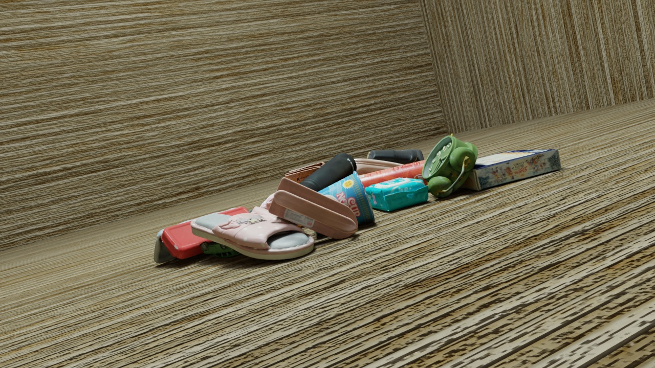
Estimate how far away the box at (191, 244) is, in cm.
95.6
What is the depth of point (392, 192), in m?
0.93
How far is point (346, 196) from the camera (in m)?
0.79
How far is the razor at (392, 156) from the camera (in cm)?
133.2
